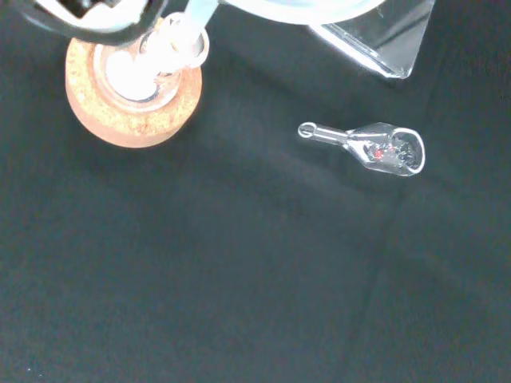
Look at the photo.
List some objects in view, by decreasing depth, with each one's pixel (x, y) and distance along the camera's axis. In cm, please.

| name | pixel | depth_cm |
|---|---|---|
| clear plastic container | [386, 40] | 40.3 |
| clear glass bottle | [380, 147] | 36.1 |
| round cork stand | [118, 127] | 28.3 |

